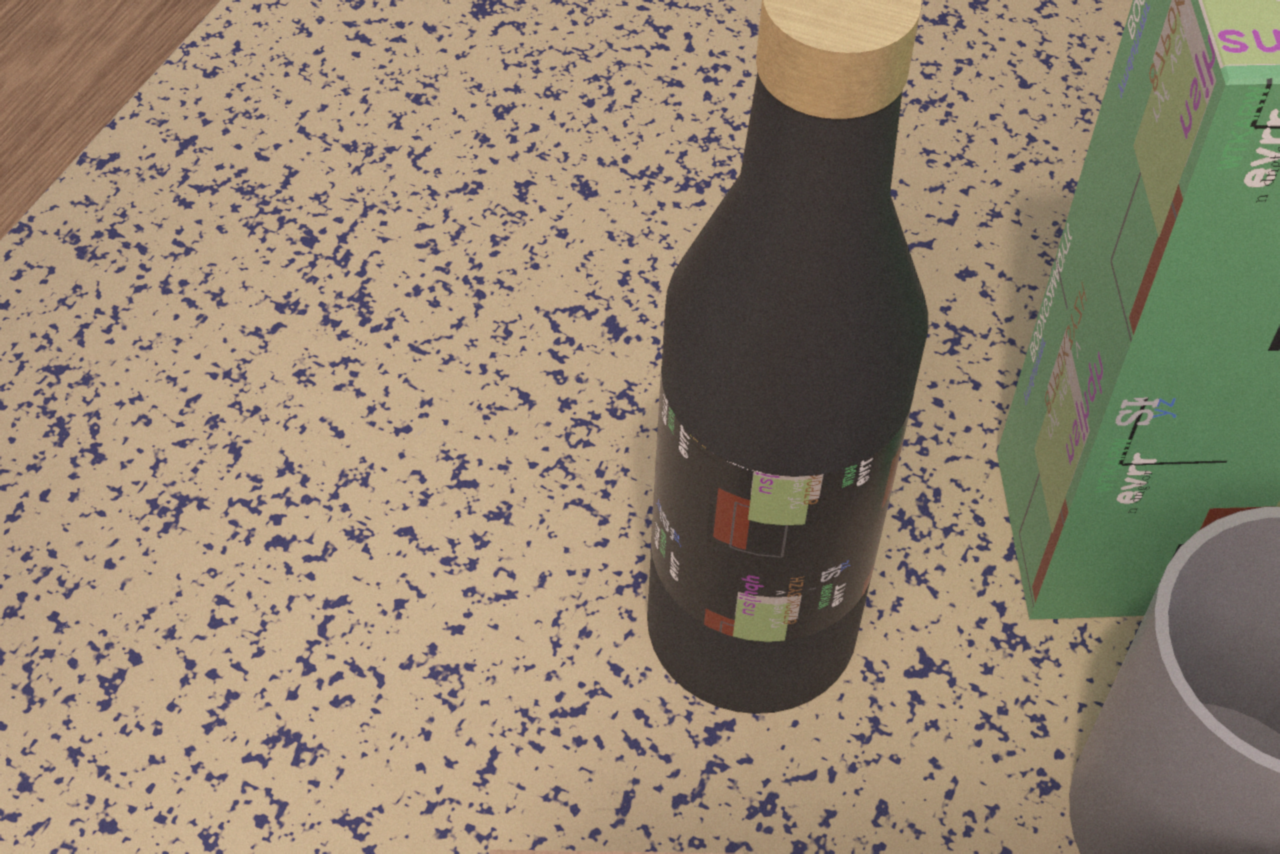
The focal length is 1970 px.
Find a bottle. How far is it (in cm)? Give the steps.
Location: (788, 371)
Edges: (663, 345), (920, 362)
Size in the image = √((920 − 663)² + (362 − 345)²) = 258 px
Physical size ≈ 5.8 cm
Distance = focal length × physical size ÷ size in the image = 1970 × 5.8 ÷ 258 = 44.3 cm
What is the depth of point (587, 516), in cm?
57.7
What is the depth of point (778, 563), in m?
0.477
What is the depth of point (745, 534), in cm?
47.0
